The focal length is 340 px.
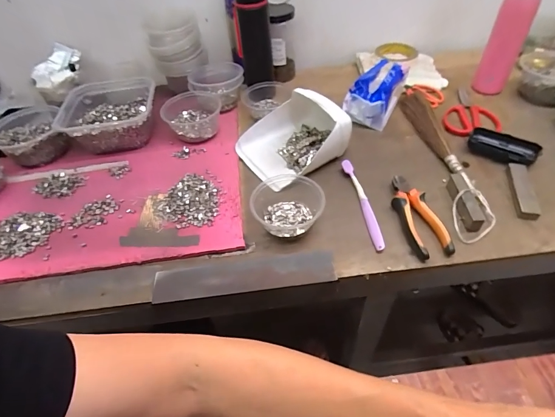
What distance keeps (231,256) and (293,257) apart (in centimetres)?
9.0

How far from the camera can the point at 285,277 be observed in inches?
18.14

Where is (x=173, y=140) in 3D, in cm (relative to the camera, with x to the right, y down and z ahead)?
(-20.6, -13.5, 67.8)

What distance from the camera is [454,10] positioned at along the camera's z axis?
3.080 ft

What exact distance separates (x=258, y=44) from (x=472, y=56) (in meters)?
0.513

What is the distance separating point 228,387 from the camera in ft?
0.954

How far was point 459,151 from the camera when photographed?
24.16 inches

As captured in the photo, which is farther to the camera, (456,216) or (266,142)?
(266,142)

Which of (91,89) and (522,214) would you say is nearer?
(522,214)

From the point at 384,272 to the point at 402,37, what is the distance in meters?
0.822

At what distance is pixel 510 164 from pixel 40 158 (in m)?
0.833

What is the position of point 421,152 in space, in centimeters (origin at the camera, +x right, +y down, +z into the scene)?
(26.2, -10.1, 61.7)

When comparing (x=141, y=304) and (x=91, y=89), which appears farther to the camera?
(x=91, y=89)

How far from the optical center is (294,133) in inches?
26.05

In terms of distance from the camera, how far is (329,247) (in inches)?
19.38

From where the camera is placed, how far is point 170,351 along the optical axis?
11.38 inches

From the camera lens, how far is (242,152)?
2.087 ft

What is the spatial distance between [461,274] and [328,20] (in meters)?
0.692

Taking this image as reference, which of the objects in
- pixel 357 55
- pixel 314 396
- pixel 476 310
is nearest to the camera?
pixel 314 396

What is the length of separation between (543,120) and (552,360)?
476 mm

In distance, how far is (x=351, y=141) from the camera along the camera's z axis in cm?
63.0

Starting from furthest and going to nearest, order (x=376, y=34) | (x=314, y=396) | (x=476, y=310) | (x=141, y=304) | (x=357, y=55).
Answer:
(x=476, y=310), (x=376, y=34), (x=357, y=55), (x=141, y=304), (x=314, y=396)

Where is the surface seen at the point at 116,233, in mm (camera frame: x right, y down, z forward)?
(-248, 39, 525)
